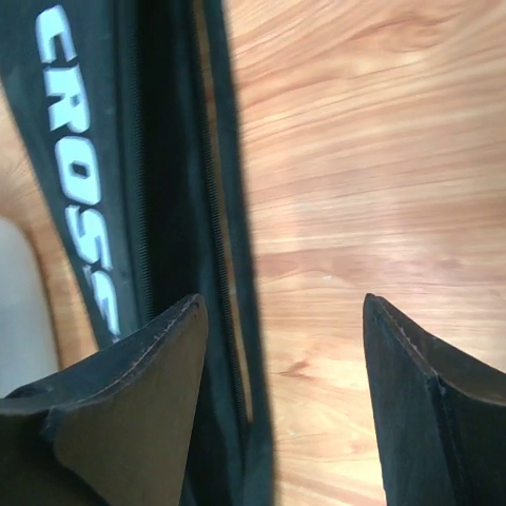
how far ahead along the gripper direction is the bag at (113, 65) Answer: 15.8 centimeters
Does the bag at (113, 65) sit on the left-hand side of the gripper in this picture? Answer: yes
